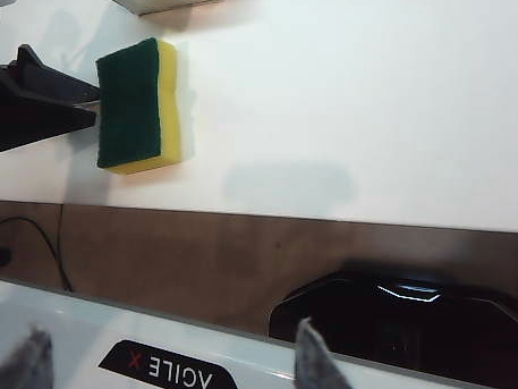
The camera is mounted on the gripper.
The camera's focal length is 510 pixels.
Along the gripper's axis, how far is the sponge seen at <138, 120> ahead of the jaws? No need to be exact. around 30 centimetres
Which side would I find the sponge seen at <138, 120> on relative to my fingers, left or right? left
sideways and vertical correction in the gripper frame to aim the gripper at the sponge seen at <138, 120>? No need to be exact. 7 centimetres to the left / 13 centimetres down
